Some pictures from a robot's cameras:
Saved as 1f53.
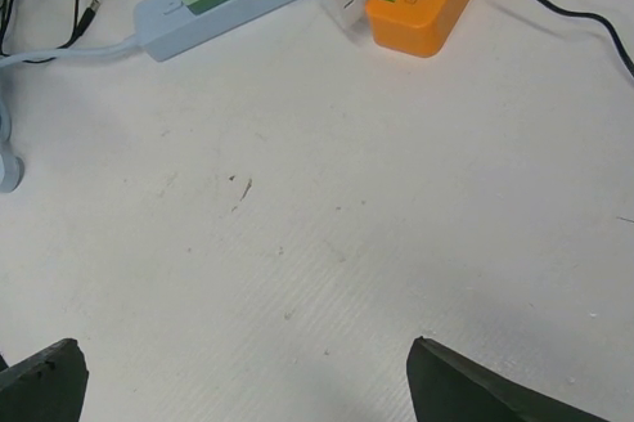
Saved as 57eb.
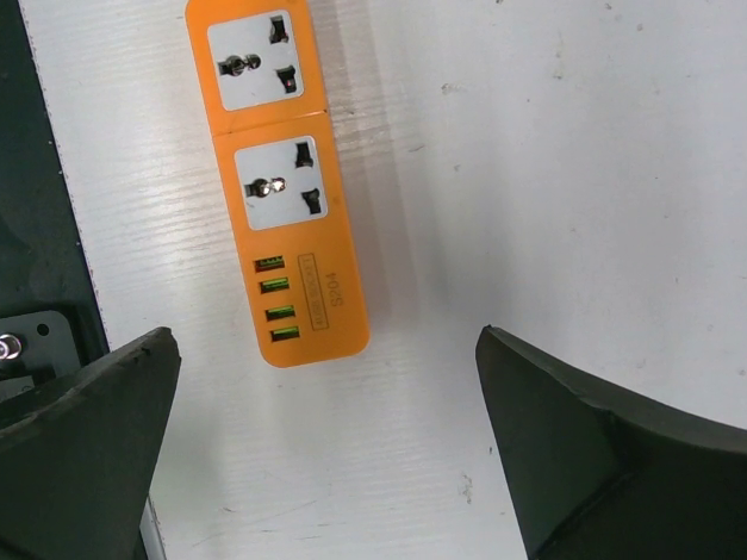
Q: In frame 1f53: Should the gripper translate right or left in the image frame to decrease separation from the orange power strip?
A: right
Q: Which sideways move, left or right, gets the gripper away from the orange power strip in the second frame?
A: right
